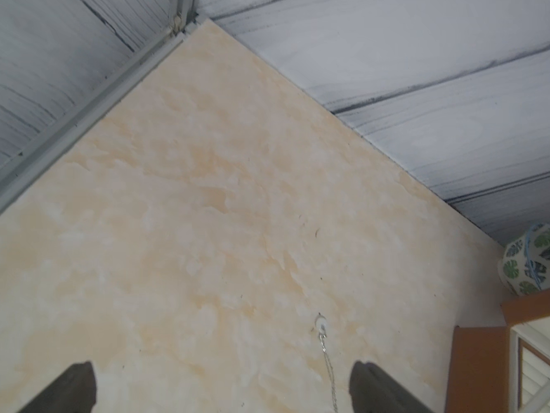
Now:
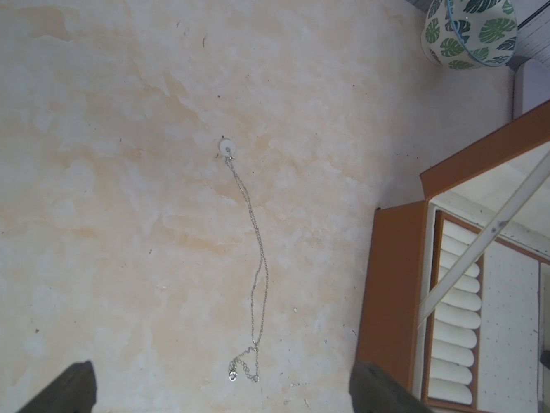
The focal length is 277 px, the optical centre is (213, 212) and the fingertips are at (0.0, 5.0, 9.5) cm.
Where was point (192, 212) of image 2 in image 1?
[283, 377]
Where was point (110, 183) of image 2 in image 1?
[226, 331]
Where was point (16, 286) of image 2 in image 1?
[135, 403]
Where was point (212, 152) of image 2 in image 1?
[309, 325]
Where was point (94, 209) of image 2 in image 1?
[209, 350]
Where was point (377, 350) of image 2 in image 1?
out of view
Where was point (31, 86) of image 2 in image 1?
[191, 240]
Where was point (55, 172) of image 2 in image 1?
[190, 310]
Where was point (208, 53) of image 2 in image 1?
[318, 242]
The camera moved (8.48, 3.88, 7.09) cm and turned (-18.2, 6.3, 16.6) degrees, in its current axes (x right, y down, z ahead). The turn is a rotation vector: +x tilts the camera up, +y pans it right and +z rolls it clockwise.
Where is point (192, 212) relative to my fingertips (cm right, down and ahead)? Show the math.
Match in image 1: (283, 377)
Lens distortion: small
With the camera's turn undone = (283, 377) rotated by (18.2, -6.3, -16.6) degrees = (272, 254)
Parallax in x = 272 - 192 = 80 px
Pixels from centre = 272 - 213 = 59 px
Depth = (focal length * move right - pixels from centre * move ahead) / parallax = (277 * 8.48 - 59 * 7.09) / 80 = (2348.96 - 418.31) / 80 = 1930.65 / 80 = 24.1 cm
Right of the camera = (x - centre x) * depth / focal length = (192 - 213) * 24.1 / 277 = -1.8 cm
Down from the camera = (y - centre y) * depth / focal length = (212 - 212) * 24.1 / 277 = 0.0 cm
From the fingertips = (right, down, depth) - fingertips = (-1.8, 0.0, 24.1) - (0.0, 5.0, 9.5) = (-1.8, -5.0, 14.6) cm
Is that point where the fingertips would close? no
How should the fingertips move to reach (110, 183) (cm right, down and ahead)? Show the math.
Match in image 1: (226, 331)
Lens distortion: small
With the camera's turn undone = (226, 331) rotated by (18.2, -6.3, -16.6) degrees = (215, 234)
Parallax in x = 215 - 110 = 105 px
Pixels from centre = 215 - 213 = 2 px
Depth = (focal length * move right - pixels from centre * move ahead) / parallax = (277 * 8.48 - 2 * 7.09) / 105 = (2348.96 - 14.18) / 105 = 2334.78 / 105 = 22.2 cm
Right of the camera = (x - centre x) * depth / focal length = (110 - 213) * 22.2 / 277 = -8.3 cm
Down from the camera = (y - centre y) * depth / focal length = (183 - 212) * 22.2 / 277 = -2.3 cm
From the fingertips = (right, down, depth) - fingertips = (-8.3, -2.3, 22.2) - (0.0, 5.0, 9.5) = (-8.3, -7.3, 12.7) cm
Is that point where the fingertips would close? no
